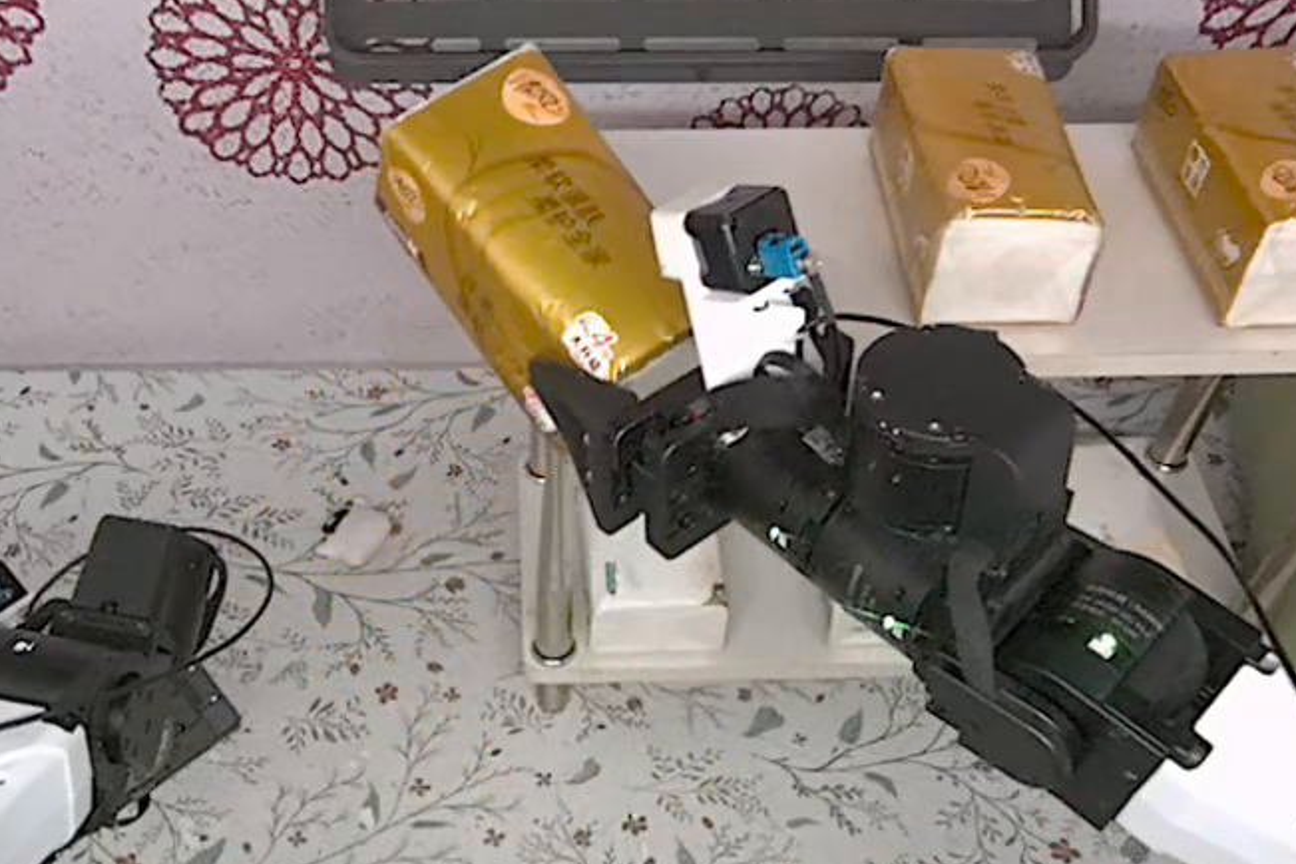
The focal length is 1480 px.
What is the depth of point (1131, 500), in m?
1.003
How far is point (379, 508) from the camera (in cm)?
114.6
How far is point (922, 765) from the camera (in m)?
1.011
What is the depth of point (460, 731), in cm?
102.6
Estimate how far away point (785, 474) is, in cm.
55.9
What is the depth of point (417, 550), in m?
1.127
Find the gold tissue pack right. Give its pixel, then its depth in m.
(1287, 210), 0.722 m
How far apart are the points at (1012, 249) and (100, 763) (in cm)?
49.5
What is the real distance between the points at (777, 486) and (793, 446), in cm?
1.6
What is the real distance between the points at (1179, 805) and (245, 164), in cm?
85.6
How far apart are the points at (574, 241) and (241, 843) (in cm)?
52.9
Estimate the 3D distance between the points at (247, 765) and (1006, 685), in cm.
62.9
